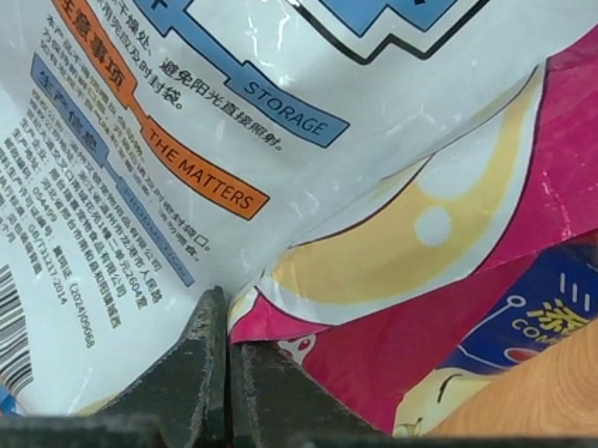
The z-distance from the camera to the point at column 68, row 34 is 13.8 centimeters.
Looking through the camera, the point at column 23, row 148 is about 16.4 centimeters away.
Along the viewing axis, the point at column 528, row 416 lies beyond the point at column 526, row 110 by 19.9 centimeters.
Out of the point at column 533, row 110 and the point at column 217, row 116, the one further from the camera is the point at column 217, row 116.
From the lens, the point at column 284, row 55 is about 10.7 centimeters away.
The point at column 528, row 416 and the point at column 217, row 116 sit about 24.0 centimeters from each other.
